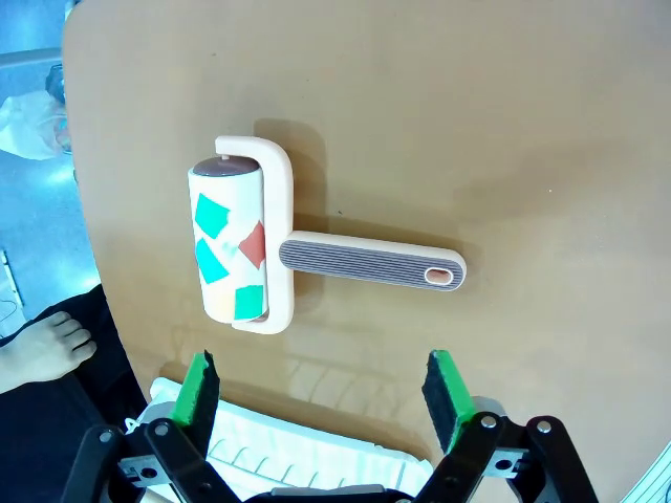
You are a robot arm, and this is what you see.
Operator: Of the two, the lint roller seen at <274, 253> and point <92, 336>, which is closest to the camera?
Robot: The lint roller seen at <274, 253> sits closer.
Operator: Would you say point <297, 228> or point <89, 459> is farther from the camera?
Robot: Point <297, 228> is further away.
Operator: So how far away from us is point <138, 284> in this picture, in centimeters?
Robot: Point <138, 284> sits about 34.0 cm away.
